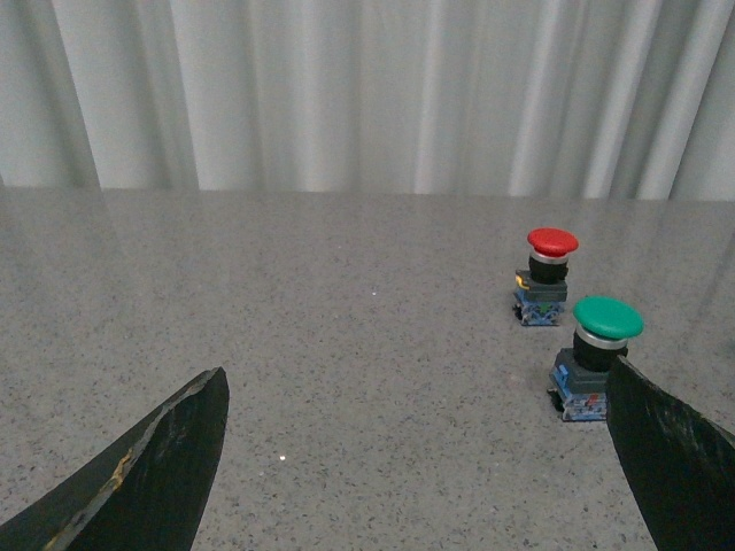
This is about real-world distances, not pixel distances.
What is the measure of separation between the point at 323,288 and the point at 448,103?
1.153ft

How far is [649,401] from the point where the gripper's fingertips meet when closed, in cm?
4.6

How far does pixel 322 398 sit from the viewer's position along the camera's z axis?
309 millimetres

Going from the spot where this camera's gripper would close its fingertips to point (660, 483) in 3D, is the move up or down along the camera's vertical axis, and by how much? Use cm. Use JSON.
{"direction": "down", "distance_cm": 1.8}

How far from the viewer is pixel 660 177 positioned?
65.9 cm

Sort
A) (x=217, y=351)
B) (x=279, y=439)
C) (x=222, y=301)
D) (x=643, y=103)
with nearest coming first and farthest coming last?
(x=279, y=439), (x=217, y=351), (x=222, y=301), (x=643, y=103)

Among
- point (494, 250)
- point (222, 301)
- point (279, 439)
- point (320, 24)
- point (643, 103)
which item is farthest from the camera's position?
point (643, 103)

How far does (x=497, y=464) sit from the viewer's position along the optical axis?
264 millimetres

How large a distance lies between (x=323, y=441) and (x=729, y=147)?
0.709 metres

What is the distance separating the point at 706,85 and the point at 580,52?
17.6 cm

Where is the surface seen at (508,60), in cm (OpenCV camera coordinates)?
(18.9, -29.8, 61.1)

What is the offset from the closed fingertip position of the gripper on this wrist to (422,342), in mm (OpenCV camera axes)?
(33, 30, 264)

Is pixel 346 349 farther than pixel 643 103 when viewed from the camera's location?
No

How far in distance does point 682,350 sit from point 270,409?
32.0 centimetres

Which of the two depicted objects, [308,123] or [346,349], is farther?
[308,123]

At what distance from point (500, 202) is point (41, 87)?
0.682m

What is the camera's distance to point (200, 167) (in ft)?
2.201

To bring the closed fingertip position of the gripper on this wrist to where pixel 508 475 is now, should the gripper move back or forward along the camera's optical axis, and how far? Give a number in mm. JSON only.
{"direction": "forward", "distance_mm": 156}

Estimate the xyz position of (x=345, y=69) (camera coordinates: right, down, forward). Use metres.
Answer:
(-0.030, -0.290, 0.621)

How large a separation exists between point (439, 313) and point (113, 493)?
1.158ft

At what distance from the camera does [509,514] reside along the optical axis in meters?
0.237

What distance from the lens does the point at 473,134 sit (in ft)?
2.161

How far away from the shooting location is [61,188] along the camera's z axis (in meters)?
0.706

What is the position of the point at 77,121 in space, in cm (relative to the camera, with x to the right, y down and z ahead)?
(-43.2, -24.0, 67.7)

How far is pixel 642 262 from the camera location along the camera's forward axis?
1.624ft

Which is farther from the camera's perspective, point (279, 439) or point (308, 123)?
point (308, 123)

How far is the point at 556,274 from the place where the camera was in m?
0.364
